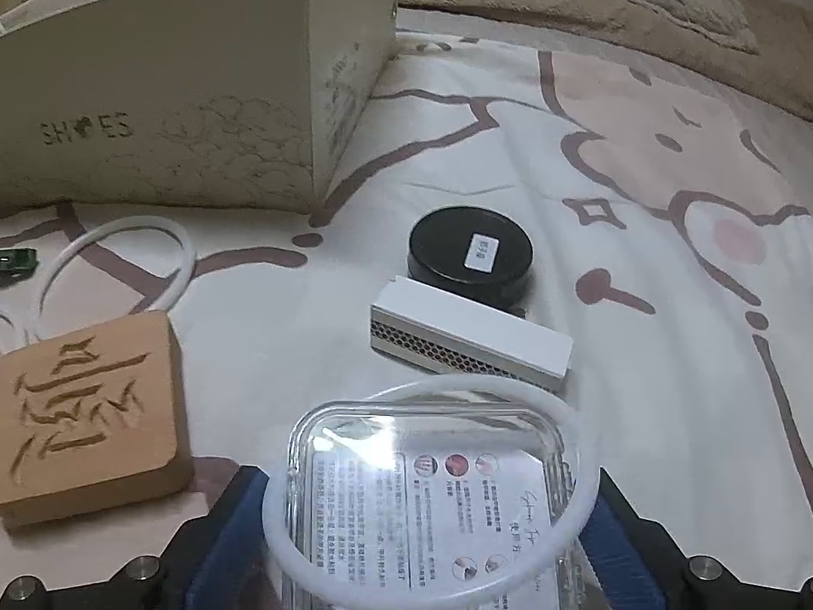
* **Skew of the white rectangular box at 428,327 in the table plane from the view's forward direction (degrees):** 70°
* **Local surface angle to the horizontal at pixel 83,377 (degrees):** 6°
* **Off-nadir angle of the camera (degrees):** 43°
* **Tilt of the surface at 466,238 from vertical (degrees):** 87°
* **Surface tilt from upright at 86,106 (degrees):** 3°
